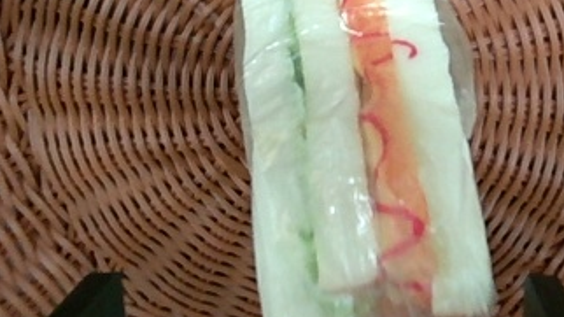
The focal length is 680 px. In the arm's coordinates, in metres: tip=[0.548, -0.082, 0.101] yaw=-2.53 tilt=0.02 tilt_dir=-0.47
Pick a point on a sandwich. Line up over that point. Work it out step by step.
Sandwich: at (349, 95)
Where the gripper would land: (329, 286)
Offset right in the picture ≈ 0.006 m
Offset up in the picture ≈ 0.048 m
Picture right, in the arm's axes = (cos(yaw), sin(yaw)) = (cos(-2.53), sin(-2.53)) = (-0.819, -0.574)
Picture up, in the arm's axes = (-sin(yaw), cos(yaw)) = (0.574, -0.819)
Move = offset right × picture right + offset up × picture up = 0.006 × (-0.819, -0.574) + 0.048 × (0.574, -0.819) = (0.023, -0.043) m
Target = tip + move = (0.548, -0.082) + (0.023, -0.043) = (0.571, -0.125) m
Length of the move = √(0.023² + (-0.043)²) = 0.049 m
Lined up to begin with (within 0.02 m)? 0.049 ≥ 0.02, so no
